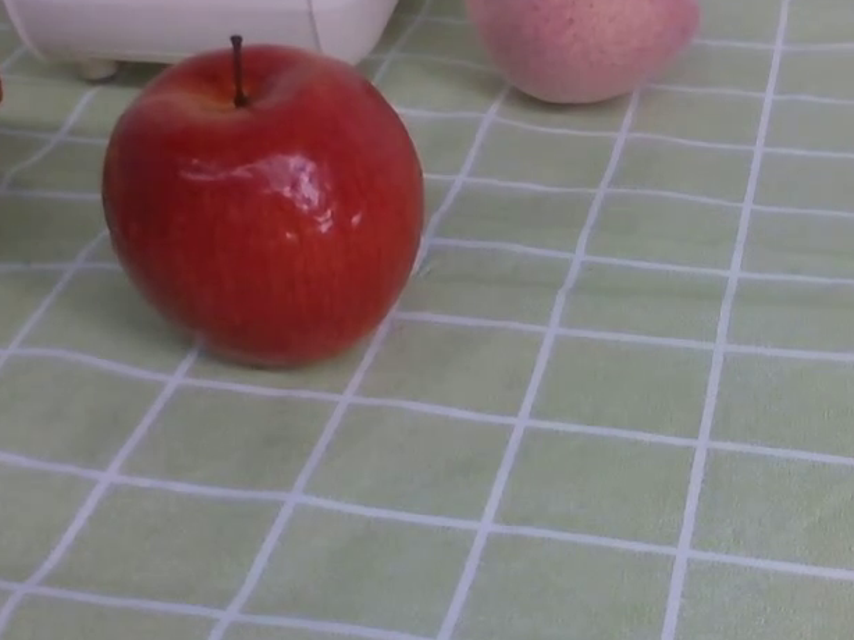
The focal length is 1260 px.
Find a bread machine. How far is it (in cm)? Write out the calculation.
Pixel: (103, 11)
Edge pixels: (10, 18), (388, 18)
Apparent span = 388 − 10 = 378 px
Real span ≈ 12.6 cm
Depth = focal length × real span / apparent span = 1260 × 12.6 / 378 = 42.0 cm
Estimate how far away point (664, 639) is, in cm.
27.1
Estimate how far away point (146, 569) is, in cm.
28.7
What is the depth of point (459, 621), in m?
0.275
